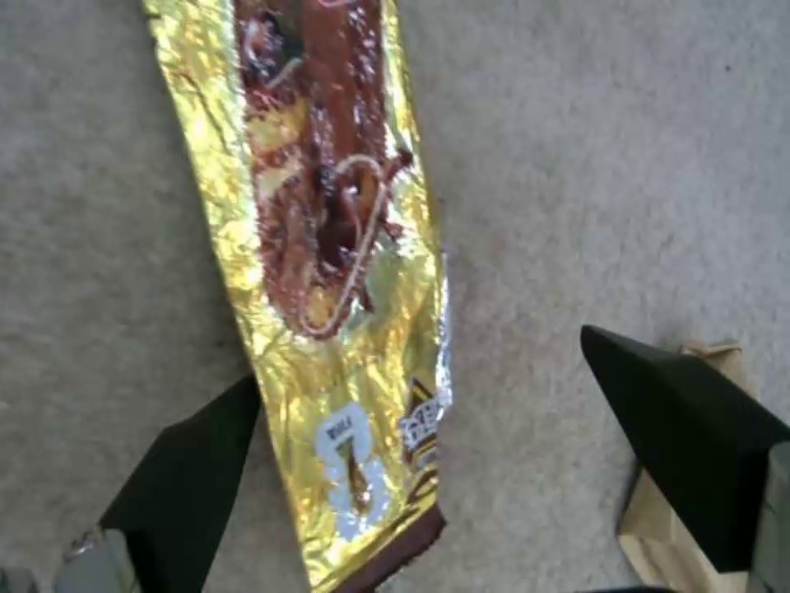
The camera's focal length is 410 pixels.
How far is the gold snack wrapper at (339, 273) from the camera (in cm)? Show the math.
Actual size: about 6.3 cm
Endpoints: (230, 300), (439, 249)
Size in pixels = sqrt((439 - 230)^2 + (300 - 249)^2) = 215 px
Distance from the camera = focal length * actual size / size in pixels = 410 * 6.3 / 215 = 12.0 cm
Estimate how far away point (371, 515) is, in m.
0.12
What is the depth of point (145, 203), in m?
0.11
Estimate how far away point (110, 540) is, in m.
0.07
